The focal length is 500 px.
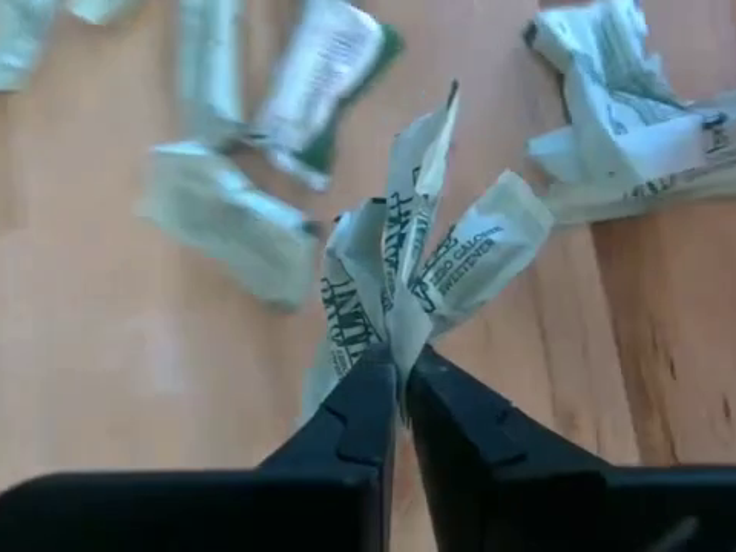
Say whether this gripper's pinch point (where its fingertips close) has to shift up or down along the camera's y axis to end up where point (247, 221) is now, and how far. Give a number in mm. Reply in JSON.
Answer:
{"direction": "up", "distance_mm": 35}

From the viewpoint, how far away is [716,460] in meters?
0.121

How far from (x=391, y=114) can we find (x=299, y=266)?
0.052 meters

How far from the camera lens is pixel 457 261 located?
112mm

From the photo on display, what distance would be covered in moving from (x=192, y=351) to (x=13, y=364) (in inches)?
2.78

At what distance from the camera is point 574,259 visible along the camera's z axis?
0.132 m

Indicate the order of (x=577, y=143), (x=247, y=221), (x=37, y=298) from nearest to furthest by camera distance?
(x=577, y=143) → (x=247, y=221) → (x=37, y=298)

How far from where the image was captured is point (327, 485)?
3.5 cm

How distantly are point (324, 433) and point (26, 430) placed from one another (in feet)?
0.497

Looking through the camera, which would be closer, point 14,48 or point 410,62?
point 410,62

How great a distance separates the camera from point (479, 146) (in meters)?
0.140

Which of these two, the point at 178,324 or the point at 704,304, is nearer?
the point at 704,304

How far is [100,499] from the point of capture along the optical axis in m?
0.035

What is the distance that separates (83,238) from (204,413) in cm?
7.3

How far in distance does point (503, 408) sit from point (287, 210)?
0.086m

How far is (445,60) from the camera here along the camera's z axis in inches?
5.65

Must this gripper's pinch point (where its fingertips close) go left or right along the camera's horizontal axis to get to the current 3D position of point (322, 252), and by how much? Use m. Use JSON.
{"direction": "left", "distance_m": 0.022}

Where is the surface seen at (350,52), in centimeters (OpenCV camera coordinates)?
(-0.5, -6.1, 13.7)

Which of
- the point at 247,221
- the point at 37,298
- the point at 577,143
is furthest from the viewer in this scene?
the point at 37,298

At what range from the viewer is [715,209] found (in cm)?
12.5

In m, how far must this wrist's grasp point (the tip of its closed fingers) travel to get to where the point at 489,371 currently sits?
0.035

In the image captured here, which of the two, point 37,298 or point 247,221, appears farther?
point 37,298

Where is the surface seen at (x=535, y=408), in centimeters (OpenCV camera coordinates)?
(4.4, 3.5, 13.1)

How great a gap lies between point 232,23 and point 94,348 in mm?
115

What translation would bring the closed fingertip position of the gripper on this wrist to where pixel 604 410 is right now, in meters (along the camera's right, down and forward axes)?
(0.052, 0.015, 0.018)

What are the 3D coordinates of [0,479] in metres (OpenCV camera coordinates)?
(-0.126, 0.070, 0.167)

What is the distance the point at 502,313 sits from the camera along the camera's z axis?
5.31 inches
